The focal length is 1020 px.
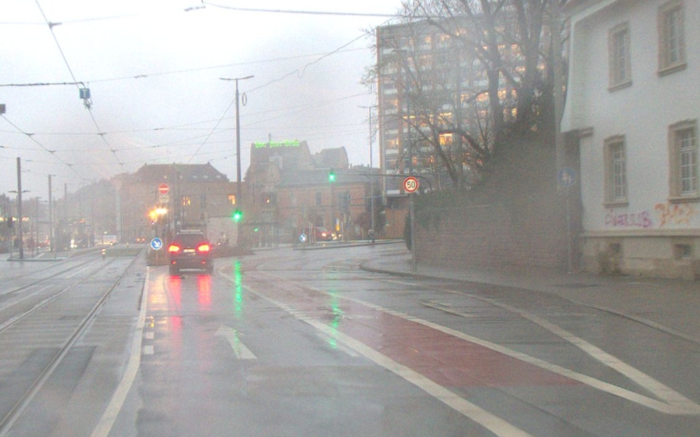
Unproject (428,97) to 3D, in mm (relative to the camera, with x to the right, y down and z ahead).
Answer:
(3122, -4625, 41255)

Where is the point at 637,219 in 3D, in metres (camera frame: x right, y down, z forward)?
(8.14, 0.03, 29.71)

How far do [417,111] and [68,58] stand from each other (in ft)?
50.8

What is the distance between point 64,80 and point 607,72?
16471mm

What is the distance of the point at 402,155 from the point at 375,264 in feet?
14.2

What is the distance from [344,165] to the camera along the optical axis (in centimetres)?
4152

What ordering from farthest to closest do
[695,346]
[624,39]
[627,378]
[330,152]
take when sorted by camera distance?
[330,152], [624,39], [695,346], [627,378]

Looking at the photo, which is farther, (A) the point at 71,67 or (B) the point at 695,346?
(A) the point at 71,67

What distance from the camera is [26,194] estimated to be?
3063 cm

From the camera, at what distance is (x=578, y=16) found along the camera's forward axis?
1268 inches

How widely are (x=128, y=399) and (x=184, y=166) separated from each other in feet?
165

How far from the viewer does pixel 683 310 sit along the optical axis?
19.0m

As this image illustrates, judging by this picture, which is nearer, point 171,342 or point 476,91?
point 476,91

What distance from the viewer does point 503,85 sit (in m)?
40.8

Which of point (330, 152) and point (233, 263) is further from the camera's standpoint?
point (233, 263)

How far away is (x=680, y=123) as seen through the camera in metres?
27.2

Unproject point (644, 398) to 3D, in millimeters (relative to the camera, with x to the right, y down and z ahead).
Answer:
(2823, 1650, 10061)

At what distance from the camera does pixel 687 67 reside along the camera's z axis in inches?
1056

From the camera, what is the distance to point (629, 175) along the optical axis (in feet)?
107

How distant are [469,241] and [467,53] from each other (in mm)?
7909

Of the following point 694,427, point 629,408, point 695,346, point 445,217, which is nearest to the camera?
point 694,427

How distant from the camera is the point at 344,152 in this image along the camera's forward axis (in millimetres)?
41570

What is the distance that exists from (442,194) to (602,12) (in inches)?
816
